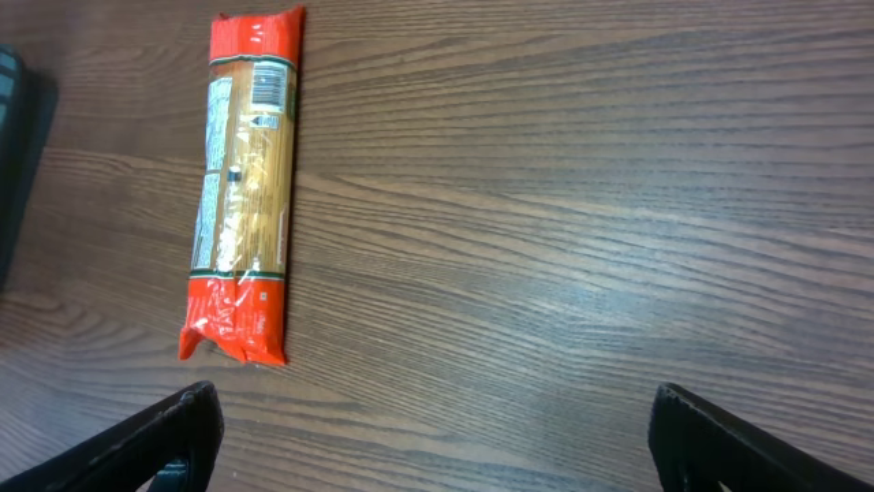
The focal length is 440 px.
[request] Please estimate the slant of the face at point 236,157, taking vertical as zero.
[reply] 61 degrees
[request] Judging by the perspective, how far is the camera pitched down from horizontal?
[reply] 67 degrees
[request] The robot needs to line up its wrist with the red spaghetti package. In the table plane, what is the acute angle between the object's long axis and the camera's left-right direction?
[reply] 88 degrees
